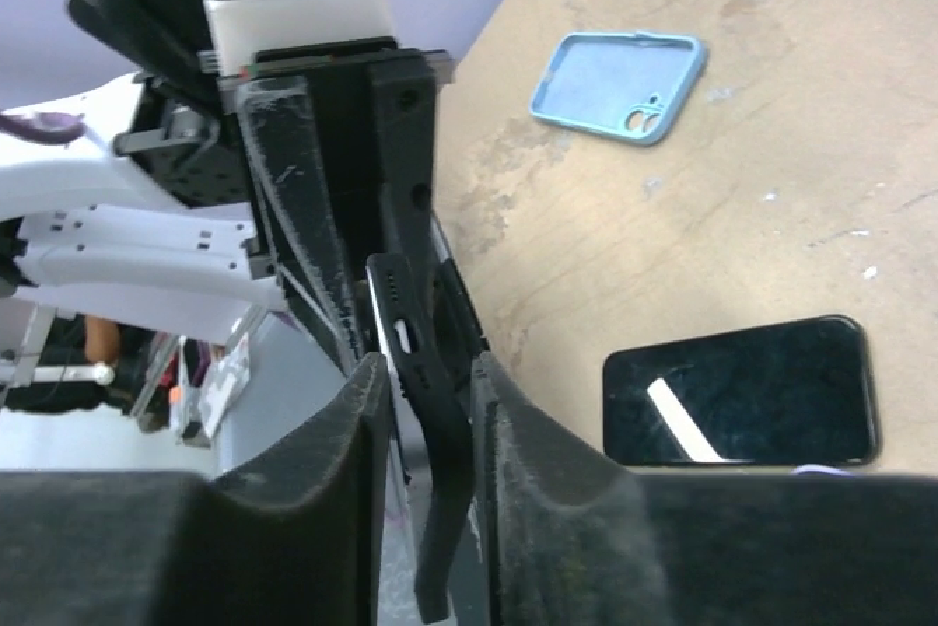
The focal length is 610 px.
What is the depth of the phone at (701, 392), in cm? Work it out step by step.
Actual size ≈ 14.3 cm
Edge pixels: (604, 394), (873, 389)
Apparent size = √((873 − 604)² + (394 − 389)²) = 269 px
Distance = focal length × actual size ÷ apparent size = 610 × 14.3 ÷ 269 = 32.4 cm
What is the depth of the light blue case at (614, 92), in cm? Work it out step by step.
Actual size ≈ 8.0 cm
Edge pixels: (604, 134), (629, 34)
Apparent size = √((629 − 604)² + (134 − 34)²) = 103 px
Distance = focal length × actual size ÷ apparent size = 610 × 8.0 ÷ 103 = 47.4 cm
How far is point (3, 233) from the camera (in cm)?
42.4
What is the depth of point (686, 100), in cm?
40.4
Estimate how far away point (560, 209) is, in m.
0.48
